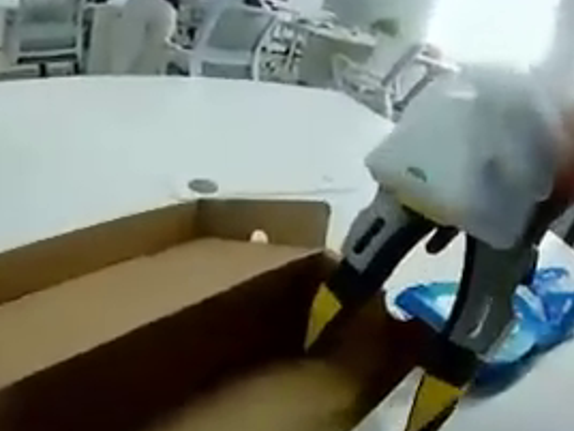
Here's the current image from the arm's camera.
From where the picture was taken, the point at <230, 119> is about 34 in away.
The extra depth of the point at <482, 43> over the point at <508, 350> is 144 in.
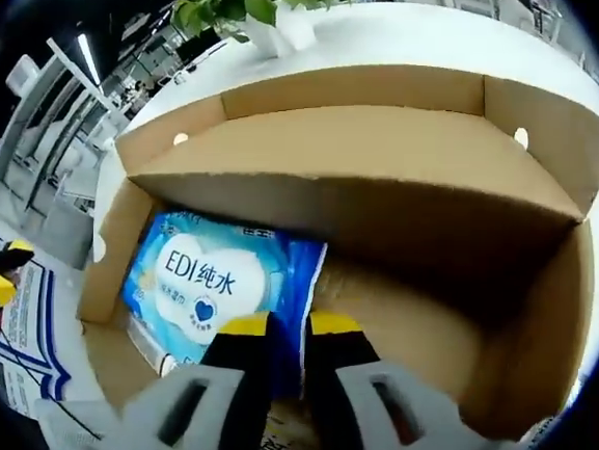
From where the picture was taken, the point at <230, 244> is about 6 in away.
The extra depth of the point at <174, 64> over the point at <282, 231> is 130 in.
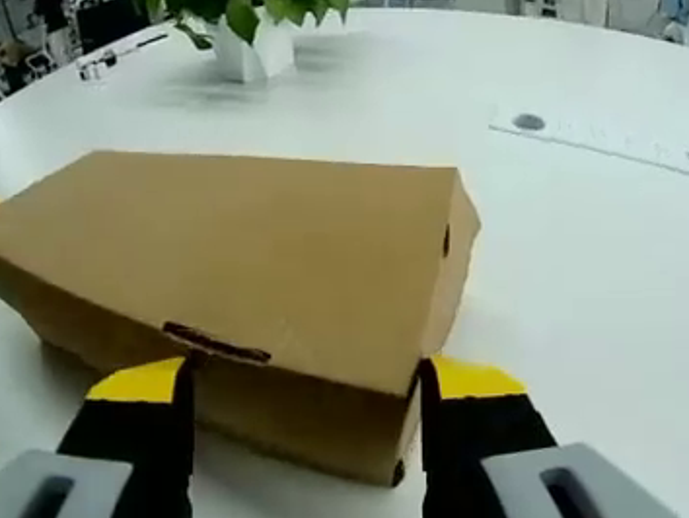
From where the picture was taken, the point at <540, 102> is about 18 in away.
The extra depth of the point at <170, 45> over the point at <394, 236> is 33 in.
